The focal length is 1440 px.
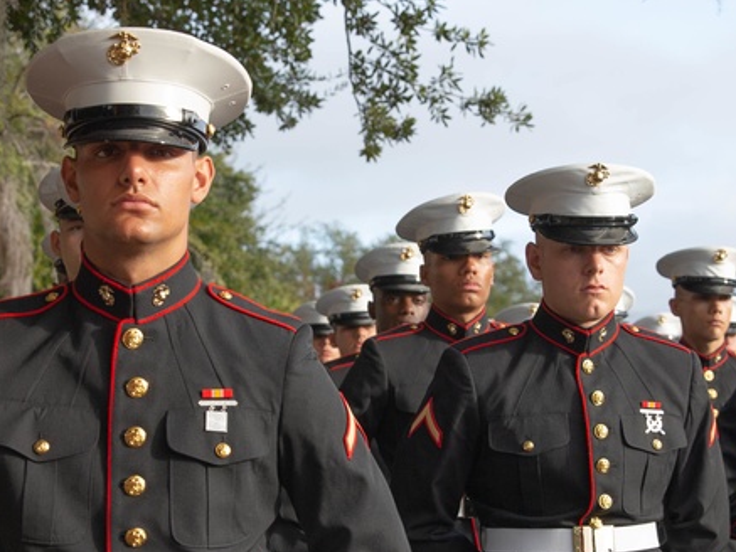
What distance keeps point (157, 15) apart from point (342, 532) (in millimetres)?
4617

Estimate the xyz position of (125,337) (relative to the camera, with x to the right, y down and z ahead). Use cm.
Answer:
(-42, 11, 248)

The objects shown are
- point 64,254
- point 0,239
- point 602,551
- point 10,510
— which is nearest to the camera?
point 10,510

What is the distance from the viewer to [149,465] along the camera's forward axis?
2385mm

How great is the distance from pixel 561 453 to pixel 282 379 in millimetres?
1238

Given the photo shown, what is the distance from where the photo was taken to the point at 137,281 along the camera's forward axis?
8.25 feet

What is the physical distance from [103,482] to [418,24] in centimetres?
505

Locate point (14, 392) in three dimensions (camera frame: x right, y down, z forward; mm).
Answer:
(-605, 199, 2421)

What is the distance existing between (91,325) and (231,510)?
1.38 feet

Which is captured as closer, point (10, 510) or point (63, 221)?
point (10, 510)

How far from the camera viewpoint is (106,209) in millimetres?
2433

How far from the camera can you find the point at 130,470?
238cm

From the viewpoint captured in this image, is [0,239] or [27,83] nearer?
[27,83]

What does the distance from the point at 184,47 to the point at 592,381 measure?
158cm

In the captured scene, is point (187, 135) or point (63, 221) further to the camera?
point (63, 221)

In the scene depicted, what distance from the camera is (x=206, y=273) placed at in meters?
15.1

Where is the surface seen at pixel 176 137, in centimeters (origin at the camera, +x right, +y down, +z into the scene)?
(-33, -24, 248)

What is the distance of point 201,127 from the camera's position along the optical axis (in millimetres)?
2565

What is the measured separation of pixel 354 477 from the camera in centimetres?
248

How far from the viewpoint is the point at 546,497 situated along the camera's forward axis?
3538 millimetres

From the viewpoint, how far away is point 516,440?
3.58 m

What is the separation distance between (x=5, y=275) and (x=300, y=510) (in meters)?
12.8

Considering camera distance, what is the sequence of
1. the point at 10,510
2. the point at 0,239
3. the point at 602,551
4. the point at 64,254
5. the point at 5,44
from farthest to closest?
the point at 0,239 → the point at 5,44 → the point at 64,254 → the point at 602,551 → the point at 10,510
